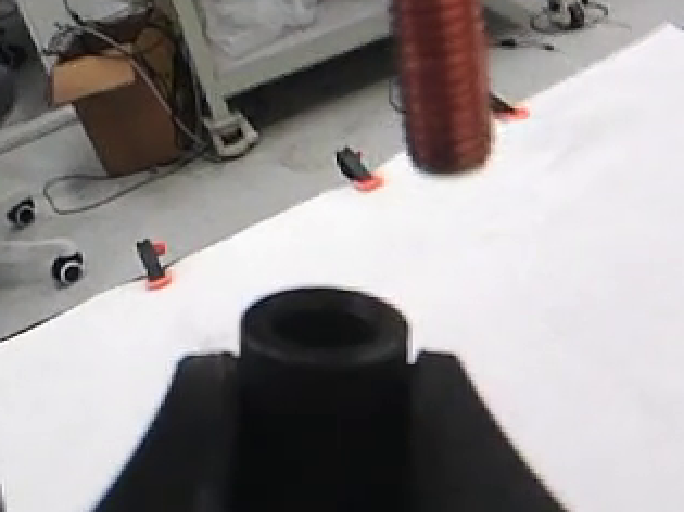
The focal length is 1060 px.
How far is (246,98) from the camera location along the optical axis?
2.844 meters

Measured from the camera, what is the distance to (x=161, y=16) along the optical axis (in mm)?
2628

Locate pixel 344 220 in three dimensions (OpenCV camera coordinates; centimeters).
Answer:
(0.2, -2.5, 73.6)

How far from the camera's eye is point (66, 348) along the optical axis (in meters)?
0.693

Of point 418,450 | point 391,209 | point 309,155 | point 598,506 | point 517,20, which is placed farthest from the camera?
point 517,20

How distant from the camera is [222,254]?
0.738m

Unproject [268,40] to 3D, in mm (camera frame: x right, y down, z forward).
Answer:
(-183, -534, 2595)

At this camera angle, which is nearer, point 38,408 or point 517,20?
point 38,408

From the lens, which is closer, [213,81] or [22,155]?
[213,81]

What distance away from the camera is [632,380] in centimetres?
54.3

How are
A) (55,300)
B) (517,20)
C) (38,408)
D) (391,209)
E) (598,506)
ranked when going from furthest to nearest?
(517,20)
(55,300)
(391,209)
(38,408)
(598,506)

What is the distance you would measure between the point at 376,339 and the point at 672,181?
0.605 metres

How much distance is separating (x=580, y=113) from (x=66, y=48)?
2194mm

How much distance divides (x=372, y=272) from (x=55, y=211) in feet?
6.614

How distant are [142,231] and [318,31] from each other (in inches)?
26.56

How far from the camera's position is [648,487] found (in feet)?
1.603

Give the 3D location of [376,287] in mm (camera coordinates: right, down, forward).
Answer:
(21, 19, 662)

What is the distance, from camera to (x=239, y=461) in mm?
100

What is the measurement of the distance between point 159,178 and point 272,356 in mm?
2507

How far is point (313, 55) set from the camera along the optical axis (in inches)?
102.44

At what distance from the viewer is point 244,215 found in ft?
7.567

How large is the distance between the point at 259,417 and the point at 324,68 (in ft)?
9.261

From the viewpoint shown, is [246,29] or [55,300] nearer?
[55,300]
